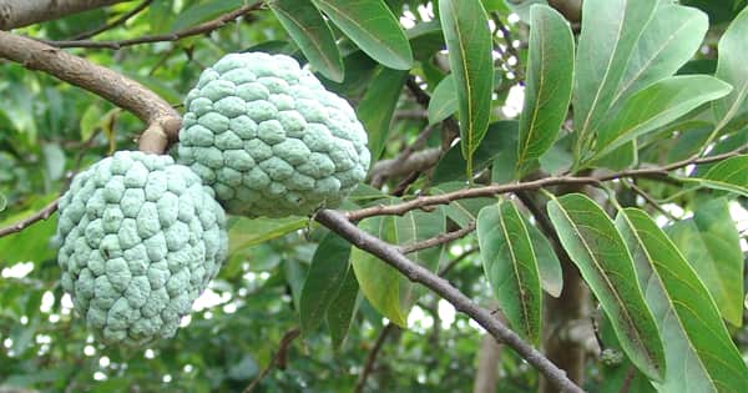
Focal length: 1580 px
Of the two, the thin twig located at 522,185 and the small custard apple located at 137,246, which one is farther back? -> the thin twig
Ignore everything else; how wide is the small custard apple located at 137,246 (cm)? No need to be exact. -> around 8 centimetres
What width must the gripper clear to close on the green custard apple fruit located at 271,137 (cm)? No need to be exact. -> around 8 centimetres
